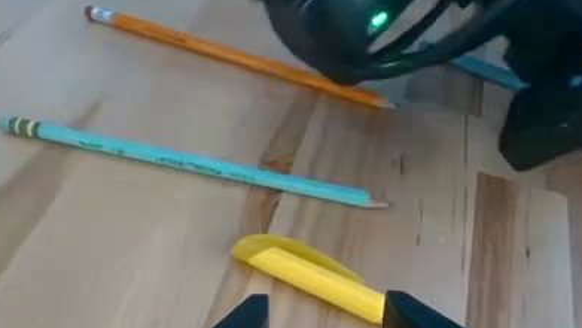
Question: The yellow pen at column 305, row 276 within 11 centimeters of the fingers' ends?
Answer: yes

